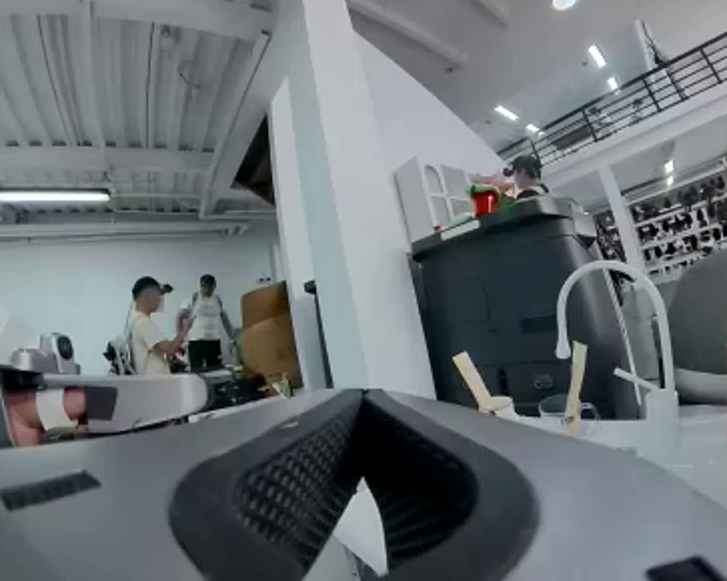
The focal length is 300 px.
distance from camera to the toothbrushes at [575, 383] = 51.2 cm
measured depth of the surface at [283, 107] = 191.0 cm
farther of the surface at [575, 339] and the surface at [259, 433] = the surface at [575, 339]
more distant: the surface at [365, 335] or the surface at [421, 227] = the surface at [421, 227]
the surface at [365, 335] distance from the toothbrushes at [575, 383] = 52.6 cm
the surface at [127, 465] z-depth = 5.4 cm
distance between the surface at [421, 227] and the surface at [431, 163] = 60.0 cm
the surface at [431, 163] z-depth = 232.6 cm
